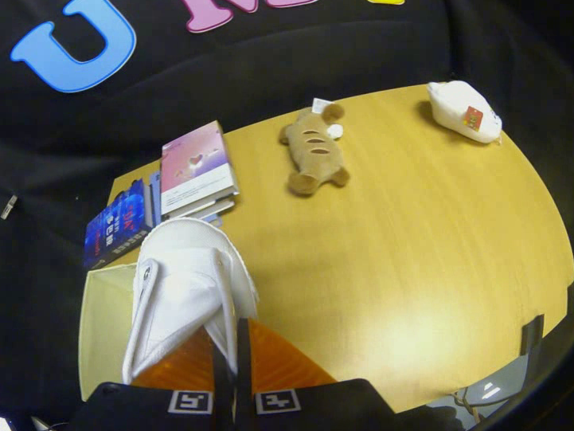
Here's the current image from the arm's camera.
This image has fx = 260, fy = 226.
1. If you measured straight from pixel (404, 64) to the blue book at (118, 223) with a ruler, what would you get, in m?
That's roughly 0.982 m.
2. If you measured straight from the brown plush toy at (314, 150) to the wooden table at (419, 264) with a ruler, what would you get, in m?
That's roughly 0.299 m.
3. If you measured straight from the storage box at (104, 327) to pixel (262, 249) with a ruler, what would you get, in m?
That's roughly 0.331 m.
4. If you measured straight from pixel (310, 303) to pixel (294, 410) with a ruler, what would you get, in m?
That's roughly 0.356 m.
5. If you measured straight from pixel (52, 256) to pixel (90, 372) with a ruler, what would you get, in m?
That's roughly 0.647 m.
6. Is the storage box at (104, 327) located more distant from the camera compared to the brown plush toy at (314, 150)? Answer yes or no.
No
